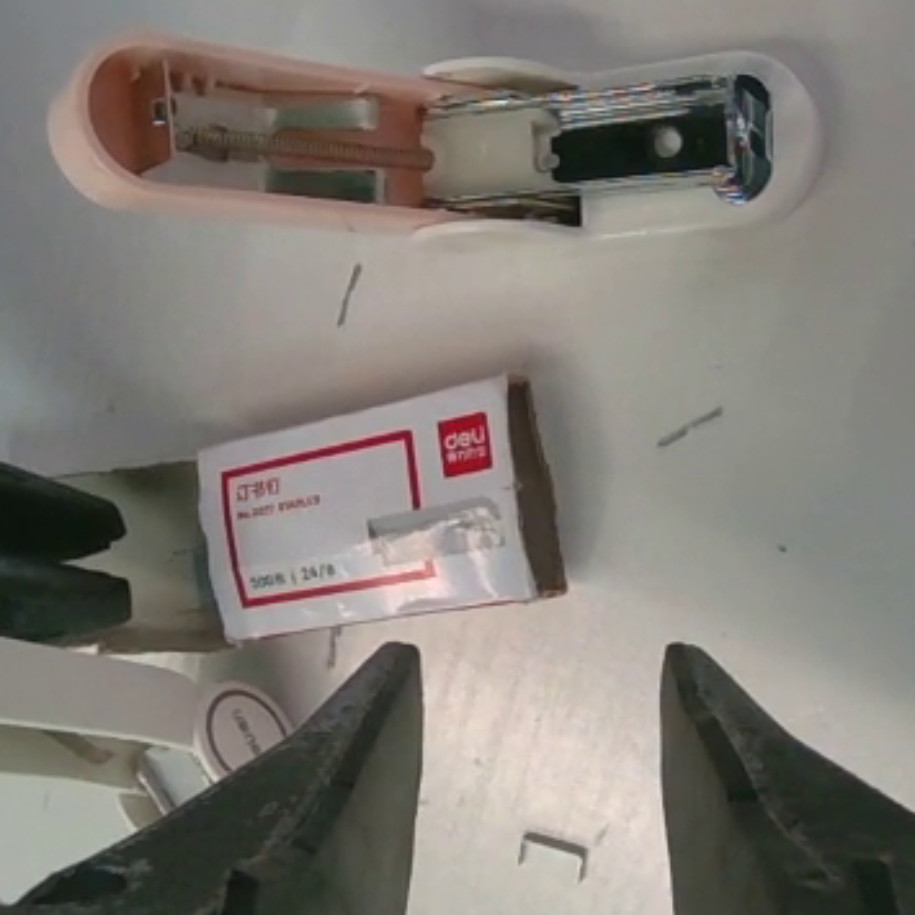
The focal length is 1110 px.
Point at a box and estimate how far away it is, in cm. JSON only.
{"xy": [380, 516], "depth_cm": 19.7}
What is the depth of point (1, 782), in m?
0.27
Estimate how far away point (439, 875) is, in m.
0.22
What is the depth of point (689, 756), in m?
0.11
